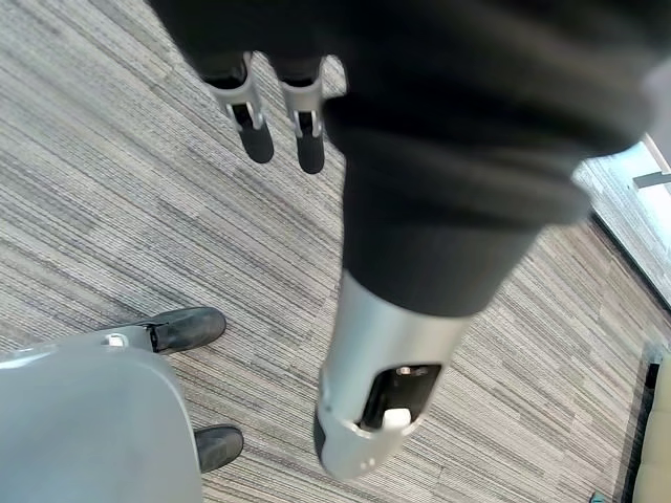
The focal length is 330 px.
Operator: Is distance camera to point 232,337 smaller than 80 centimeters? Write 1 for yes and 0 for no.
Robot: 1
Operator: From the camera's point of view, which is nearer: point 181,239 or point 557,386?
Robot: point 181,239
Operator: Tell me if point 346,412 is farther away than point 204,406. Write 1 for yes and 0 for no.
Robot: 0
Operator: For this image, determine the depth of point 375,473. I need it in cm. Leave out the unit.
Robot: 68.5
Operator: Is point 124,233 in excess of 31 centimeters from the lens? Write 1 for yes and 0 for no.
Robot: 1
